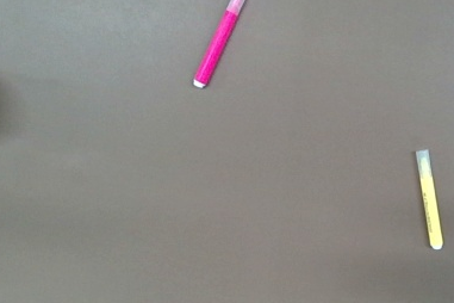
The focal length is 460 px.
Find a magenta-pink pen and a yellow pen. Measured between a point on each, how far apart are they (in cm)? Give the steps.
Magenta-pink pen: at (227, 25), depth ≈ 55.7 cm
Yellow pen: at (423, 156), depth ≈ 58.6 cm
Offset across the image ≈ 29.2 cm
Depth offset = 58.6 − 55.7 = 2.9 cm
Straight-line distance = √(offset across the image² + depth offset²) = √(29.2² + 2.9²) = 29.3 cm
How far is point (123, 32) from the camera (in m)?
0.568
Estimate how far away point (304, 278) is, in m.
0.624
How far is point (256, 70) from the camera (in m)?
0.574
